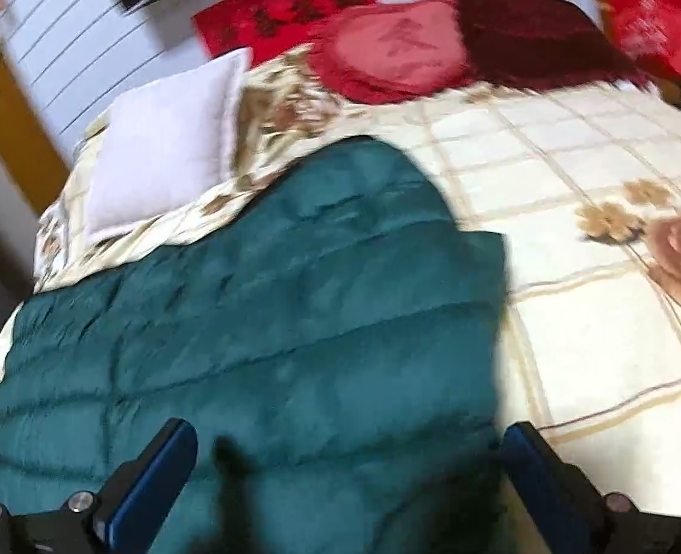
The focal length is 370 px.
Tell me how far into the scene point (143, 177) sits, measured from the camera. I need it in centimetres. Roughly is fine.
Roughly 66 centimetres from the viewpoint.
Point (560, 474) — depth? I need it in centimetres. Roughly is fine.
About 7 centimetres from the camera.
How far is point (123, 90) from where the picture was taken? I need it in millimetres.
Maybe 892 millimetres.
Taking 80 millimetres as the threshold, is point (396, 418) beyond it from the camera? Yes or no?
Yes
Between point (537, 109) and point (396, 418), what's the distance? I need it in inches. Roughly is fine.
Close to 20 inches.
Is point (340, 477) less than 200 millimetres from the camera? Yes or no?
Yes
